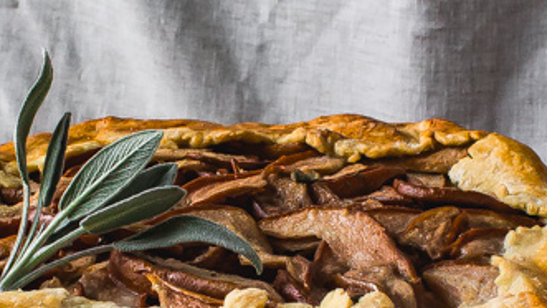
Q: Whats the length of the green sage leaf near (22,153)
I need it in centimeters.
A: It comes to about 8.2 centimeters.
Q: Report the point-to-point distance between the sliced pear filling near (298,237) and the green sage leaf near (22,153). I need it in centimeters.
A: It's about 10.4 centimeters.
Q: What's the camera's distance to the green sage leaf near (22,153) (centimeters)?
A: 73.3 centimeters or so.
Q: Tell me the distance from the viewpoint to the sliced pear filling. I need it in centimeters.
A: Close to 74.5 centimeters.
